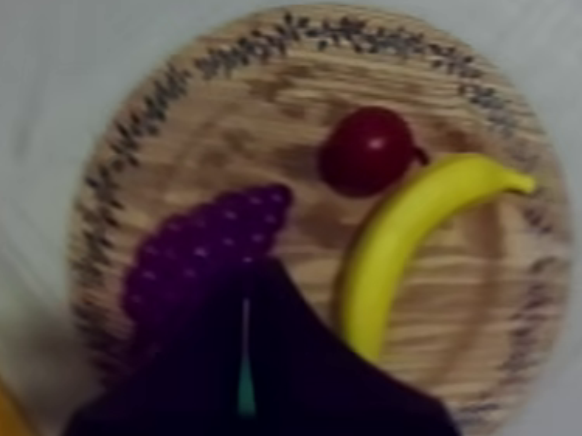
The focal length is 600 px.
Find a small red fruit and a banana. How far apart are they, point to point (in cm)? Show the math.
Small red fruit: pixel (368, 152), depth ≈ 34.1 cm
Banana: pixel (460, 182), depth ≈ 33.9 cm
Offset across the image ≈ 6.0 cm
Depth offset = 34.1 − 33.9 = 0.2 cm
Total distance = √(offset across the image² + depth offset²) = √(6.0² + 0.2²) = 6.0 cm
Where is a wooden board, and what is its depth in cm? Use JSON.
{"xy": [221, 126], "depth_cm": 39.9}
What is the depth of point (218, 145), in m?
0.40
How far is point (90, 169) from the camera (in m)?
0.40
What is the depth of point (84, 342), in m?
0.37
